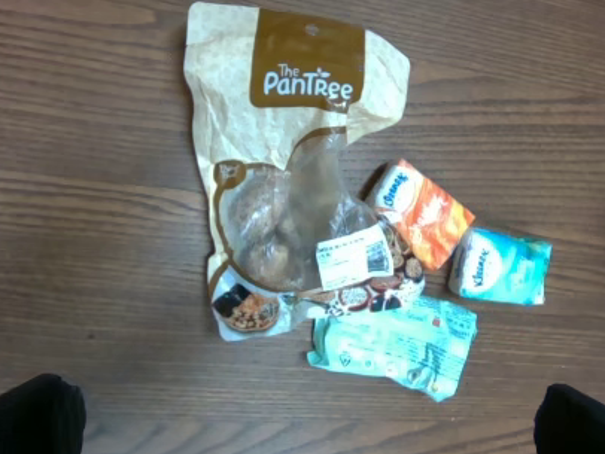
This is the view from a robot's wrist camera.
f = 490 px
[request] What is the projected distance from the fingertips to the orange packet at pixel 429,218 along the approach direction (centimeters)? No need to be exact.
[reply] 25
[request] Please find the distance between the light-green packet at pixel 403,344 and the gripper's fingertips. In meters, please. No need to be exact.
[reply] 0.26
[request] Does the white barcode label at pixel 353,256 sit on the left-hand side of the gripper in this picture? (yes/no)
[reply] No.
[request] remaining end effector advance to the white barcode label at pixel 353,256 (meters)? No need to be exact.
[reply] 0.20
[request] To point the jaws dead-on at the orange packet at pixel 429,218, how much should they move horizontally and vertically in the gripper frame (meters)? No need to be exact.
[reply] right by 0.09, down by 0.07
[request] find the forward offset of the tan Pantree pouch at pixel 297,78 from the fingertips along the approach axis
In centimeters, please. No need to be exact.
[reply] 23
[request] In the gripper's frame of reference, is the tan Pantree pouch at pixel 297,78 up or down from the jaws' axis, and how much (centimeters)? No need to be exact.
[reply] up by 3
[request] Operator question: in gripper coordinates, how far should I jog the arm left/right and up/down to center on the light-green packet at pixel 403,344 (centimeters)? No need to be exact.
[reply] right by 7, down by 15
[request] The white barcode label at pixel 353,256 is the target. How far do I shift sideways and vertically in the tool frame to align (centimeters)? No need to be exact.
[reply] right by 3, down by 8
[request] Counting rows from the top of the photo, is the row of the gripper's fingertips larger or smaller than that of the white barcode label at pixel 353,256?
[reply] Larger.
